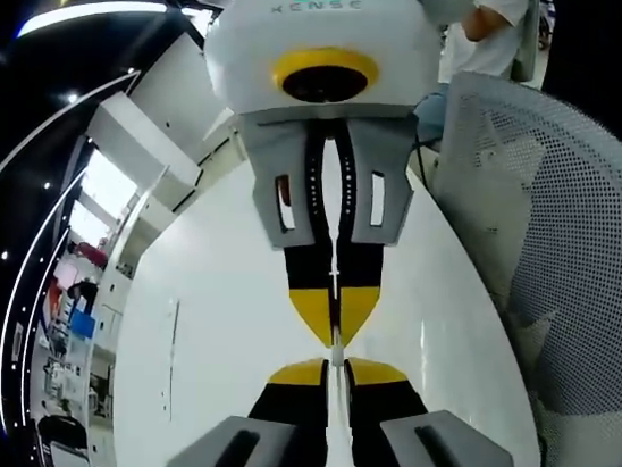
<question>Which of the two, the point at (144, 233) or the point at (427, 407), is further from the camera? Return JSON.</question>
<answer>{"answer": "point at (144, 233)"}</answer>
<question>I need to know: is the point at (326, 193) nearer the camera than the point at (478, 419) is? Return JSON.</question>
<answer>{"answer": false}</answer>
<question>How far is the point at (263, 184) from where the picture was taken? Give it in m. Return JSON.</question>
<answer>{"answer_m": 0.125}</answer>
<question>How far are the point at (144, 233) and the point at (478, 419) from each other? Give it in m. Return JSON.</question>
<answer>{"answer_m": 3.144}</answer>
